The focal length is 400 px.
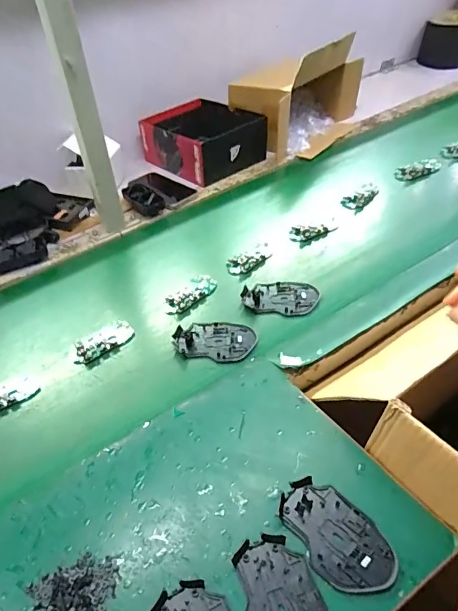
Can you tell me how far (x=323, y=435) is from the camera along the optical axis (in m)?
0.46

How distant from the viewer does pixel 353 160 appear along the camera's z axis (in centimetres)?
99.4

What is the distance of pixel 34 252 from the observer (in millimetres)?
736

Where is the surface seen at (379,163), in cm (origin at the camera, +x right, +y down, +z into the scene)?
(31.8, -28.9, 97.3)

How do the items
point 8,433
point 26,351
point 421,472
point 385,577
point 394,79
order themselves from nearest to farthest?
point 385,577, point 421,472, point 8,433, point 26,351, point 394,79

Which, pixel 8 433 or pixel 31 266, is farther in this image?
pixel 31 266

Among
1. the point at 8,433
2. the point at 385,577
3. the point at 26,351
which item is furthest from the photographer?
the point at 26,351

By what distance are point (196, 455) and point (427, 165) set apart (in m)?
0.81

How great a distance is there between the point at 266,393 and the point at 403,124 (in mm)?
916

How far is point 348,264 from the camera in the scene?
27.98 inches

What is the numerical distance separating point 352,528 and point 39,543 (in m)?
0.32

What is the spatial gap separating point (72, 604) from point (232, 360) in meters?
0.34

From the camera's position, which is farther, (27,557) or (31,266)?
(31,266)

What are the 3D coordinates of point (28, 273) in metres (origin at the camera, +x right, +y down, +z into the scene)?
(-0.368, -0.053, 0.717)

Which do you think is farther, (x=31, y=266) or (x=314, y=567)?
(x=31, y=266)

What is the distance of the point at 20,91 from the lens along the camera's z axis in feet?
3.24

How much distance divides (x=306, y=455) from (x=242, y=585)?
156 mm

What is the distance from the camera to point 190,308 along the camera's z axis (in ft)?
2.07

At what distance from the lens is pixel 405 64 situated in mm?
1503

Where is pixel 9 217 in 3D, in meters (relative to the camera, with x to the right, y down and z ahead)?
(-0.434, -0.167, 0.785)

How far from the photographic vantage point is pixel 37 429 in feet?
1.52

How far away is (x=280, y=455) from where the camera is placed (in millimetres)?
440

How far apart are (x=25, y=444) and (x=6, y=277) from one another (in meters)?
0.38
